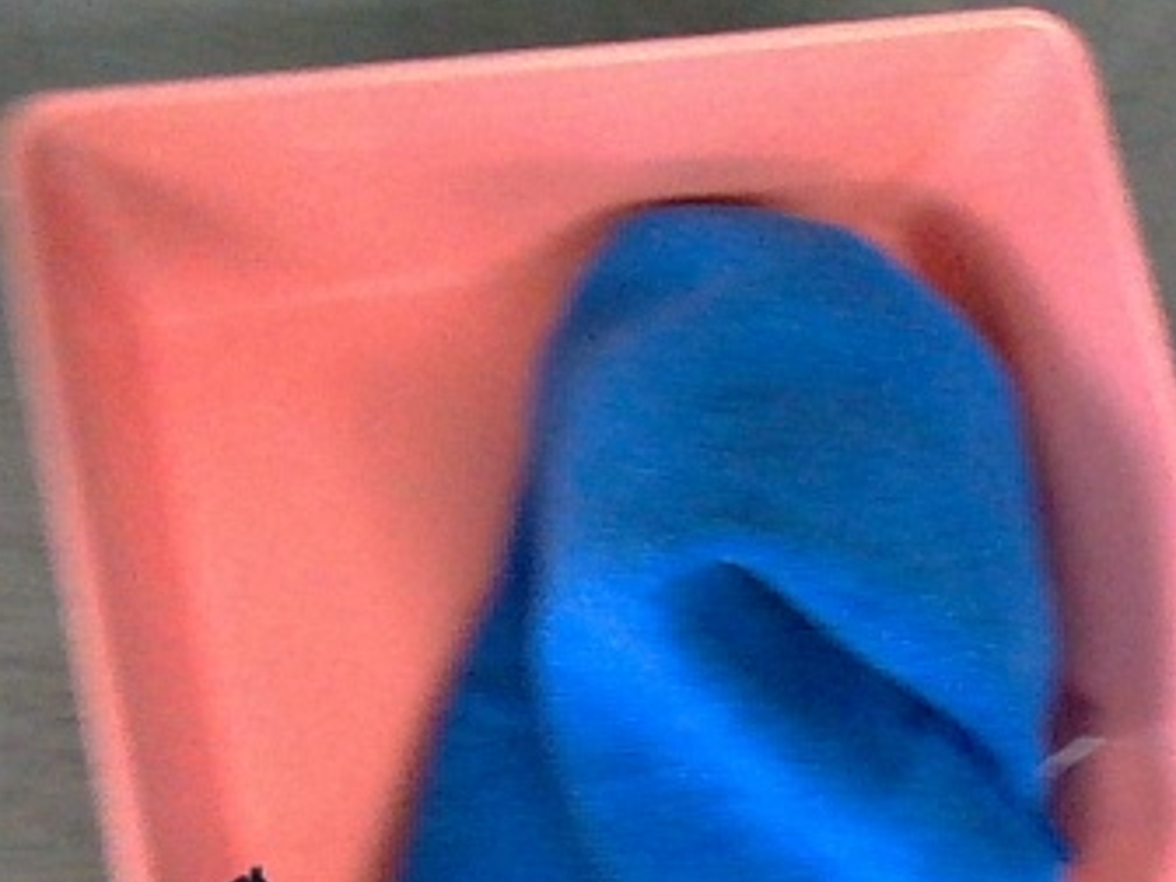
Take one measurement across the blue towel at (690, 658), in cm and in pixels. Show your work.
True span ≈ 14.6 cm
Edges: (492, 602), (1047, 760)
Span in pixels = √((1047 − 492)² + (760 − 602)²) = 577 px
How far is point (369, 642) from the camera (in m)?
0.38
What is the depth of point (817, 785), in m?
0.29
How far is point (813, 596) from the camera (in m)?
0.28
